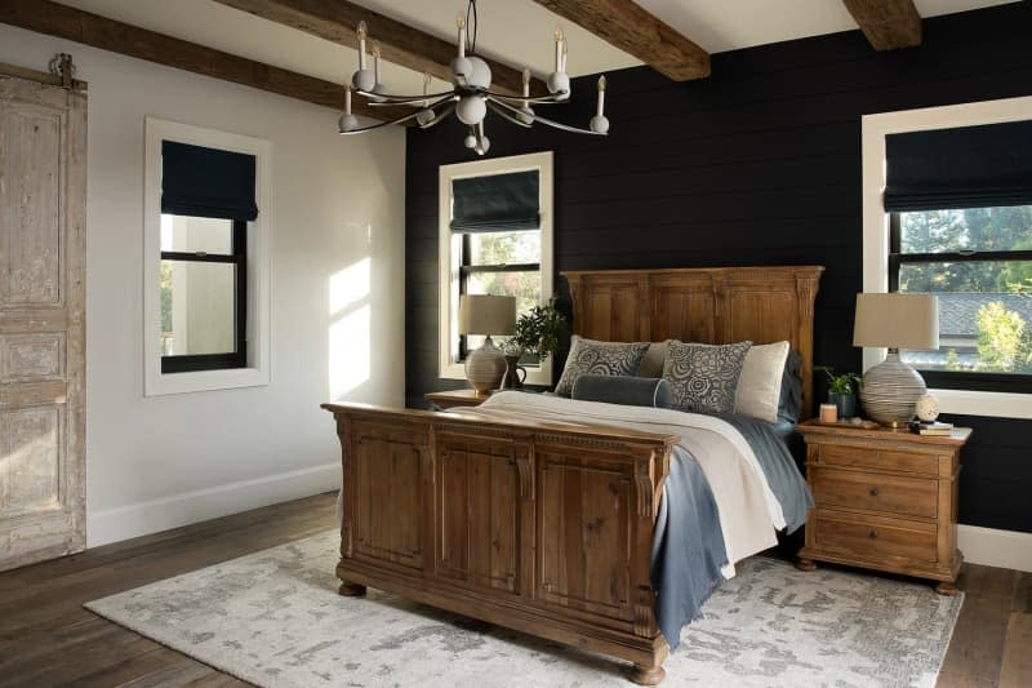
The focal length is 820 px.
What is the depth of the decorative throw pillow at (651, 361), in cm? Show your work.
Opposite edges: (656, 342), (649, 377)
True size: about 21.5 cm
Size in the image = sqrt((656 - 649)^2 + (377 - 342)^2) = 36 px
Depth = focal length * true size / size in the image = 820 * 21.5 / 36 = 489.7 cm
